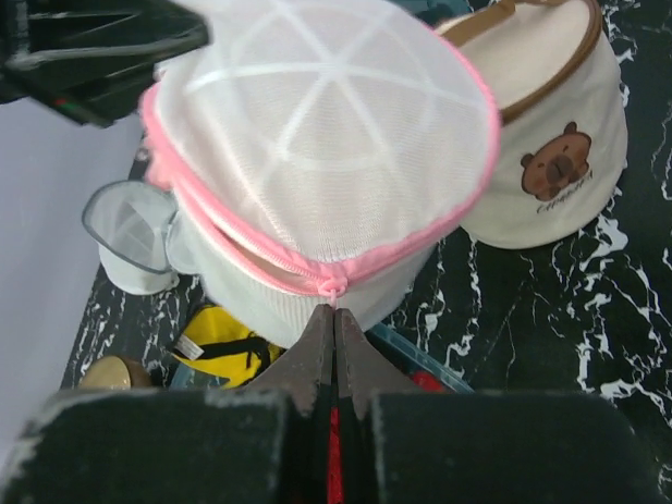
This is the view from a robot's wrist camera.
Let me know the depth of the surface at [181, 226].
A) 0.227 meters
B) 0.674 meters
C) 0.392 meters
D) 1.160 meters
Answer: B
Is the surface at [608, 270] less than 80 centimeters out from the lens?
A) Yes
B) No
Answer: A
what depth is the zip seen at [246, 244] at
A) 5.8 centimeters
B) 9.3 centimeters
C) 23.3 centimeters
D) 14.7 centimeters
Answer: D
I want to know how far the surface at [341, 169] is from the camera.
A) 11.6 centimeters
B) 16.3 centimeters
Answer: B
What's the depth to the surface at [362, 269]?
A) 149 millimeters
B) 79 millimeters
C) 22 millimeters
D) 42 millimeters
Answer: A
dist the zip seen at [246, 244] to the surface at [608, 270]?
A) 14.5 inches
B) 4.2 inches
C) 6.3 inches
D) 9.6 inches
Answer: A
